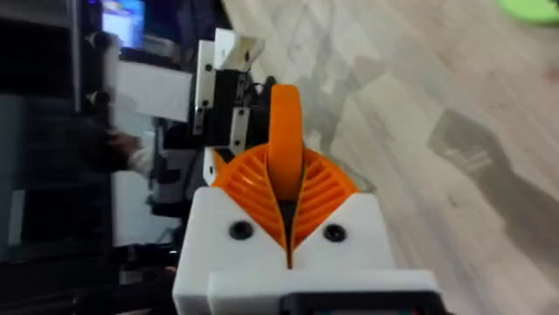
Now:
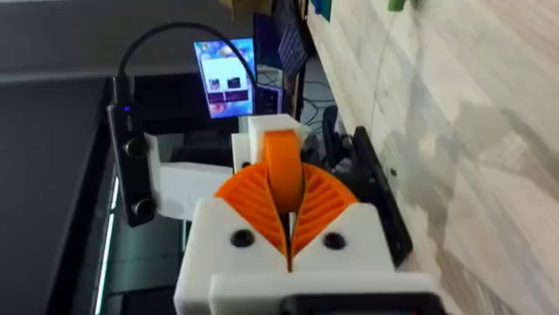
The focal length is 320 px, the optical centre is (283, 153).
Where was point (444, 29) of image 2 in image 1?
[348, 0]
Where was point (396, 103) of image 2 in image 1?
[306, 55]
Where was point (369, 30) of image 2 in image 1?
out of view
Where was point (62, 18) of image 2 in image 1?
out of view
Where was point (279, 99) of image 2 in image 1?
hidden
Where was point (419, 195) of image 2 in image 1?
[316, 119]
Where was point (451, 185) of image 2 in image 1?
[341, 105]
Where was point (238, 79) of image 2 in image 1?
hidden
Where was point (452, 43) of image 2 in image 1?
[353, 9]
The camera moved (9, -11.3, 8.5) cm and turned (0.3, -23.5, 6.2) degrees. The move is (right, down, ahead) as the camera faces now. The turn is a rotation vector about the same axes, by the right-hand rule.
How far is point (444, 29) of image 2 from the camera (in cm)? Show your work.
Match in image 1: (348, 0)
Lens distortion: small
Corrected for the turn = (348, 0) rotated by (-0.3, 23.5, -6.2) degrees = (484, -41)
Disparity in y = -41 - 29 = -70 px
Pixels from centre = -41 - 153 = -194 px
Depth = (focal length * move down - pixels from centre * move ahead) / disparity = (320 * (-11.3) - (-194) * 8.5) / (-70) = (-3616 - (-1649)) / (-70) = -1967 / (-70) = 28.1 cm
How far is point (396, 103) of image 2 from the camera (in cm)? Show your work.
Match in image 1: (306, 55)
Lens distortion: small
Corrected for the turn = (306, 55) rotated by (-0.3, 23.5, -6.2) degrees = (437, 36)
Disparity in y = 36 - 103 = -67 px
Pixels from centre = 36 - 153 = -117 px
Depth = (focal length * move down - pixels from centre * move ahead) / disparity = (320 * (-11.3) - (-117) * 8.5) / (-67) = (-3616 - (-994.5)) / (-67) = -2621.5 / (-67) = 39.1 cm
